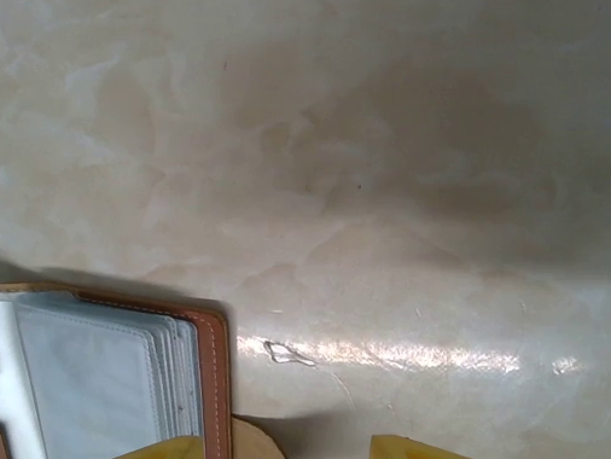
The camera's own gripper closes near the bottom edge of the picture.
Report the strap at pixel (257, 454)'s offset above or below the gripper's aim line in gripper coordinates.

down: 58 millimeters

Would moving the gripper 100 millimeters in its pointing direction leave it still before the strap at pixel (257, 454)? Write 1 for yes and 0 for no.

0

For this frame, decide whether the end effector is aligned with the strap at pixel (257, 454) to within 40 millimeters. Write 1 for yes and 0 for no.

0

